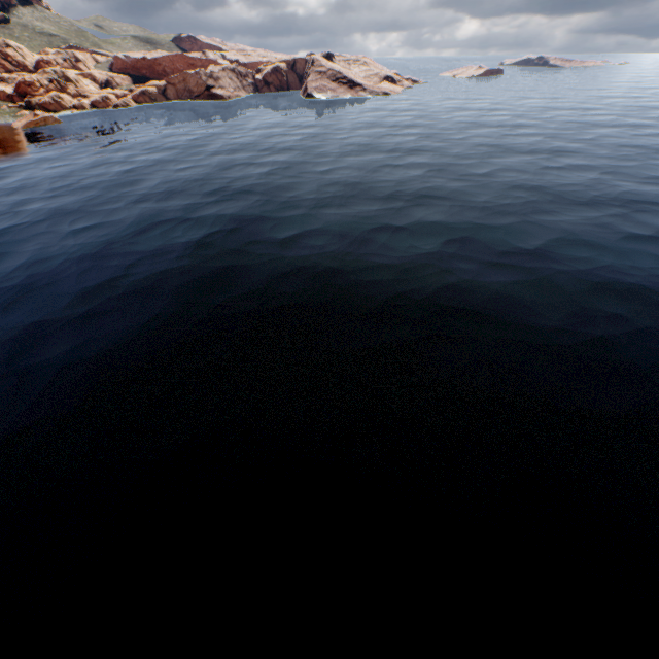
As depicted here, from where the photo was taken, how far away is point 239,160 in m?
48.3

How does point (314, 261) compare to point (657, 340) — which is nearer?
point (657, 340)

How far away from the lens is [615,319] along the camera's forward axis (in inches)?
747

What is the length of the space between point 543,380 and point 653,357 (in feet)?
20.8

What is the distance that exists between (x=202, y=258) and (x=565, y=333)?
2486cm

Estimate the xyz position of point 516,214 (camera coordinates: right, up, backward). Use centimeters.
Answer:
(1744, 1071, -3075)

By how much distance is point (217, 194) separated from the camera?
3722 centimetres

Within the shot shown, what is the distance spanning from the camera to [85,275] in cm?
2425

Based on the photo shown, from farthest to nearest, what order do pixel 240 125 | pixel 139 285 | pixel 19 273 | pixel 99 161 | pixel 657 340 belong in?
pixel 240 125 > pixel 99 161 > pixel 19 273 > pixel 139 285 > pixel 657 340

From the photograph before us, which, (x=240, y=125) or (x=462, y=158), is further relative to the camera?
(x=240, y=125)

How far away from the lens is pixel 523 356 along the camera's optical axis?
17.0m

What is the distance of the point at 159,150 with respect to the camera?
178 ft

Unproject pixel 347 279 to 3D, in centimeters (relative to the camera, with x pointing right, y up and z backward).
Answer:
(125, 347, -2291)

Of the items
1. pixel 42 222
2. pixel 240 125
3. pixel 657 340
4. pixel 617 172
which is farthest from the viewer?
pixel 240 125

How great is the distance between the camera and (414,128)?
207 feet

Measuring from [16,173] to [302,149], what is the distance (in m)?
40.3

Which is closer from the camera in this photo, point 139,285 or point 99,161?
point 139,285

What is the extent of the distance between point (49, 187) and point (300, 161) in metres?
31.6

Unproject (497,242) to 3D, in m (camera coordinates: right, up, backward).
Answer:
(13.60, 7.03, -26.61)

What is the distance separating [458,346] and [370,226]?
16071 mm

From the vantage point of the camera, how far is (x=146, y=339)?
18719mm

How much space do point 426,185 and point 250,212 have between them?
20.0m

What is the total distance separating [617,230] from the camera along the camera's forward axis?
27.7 m
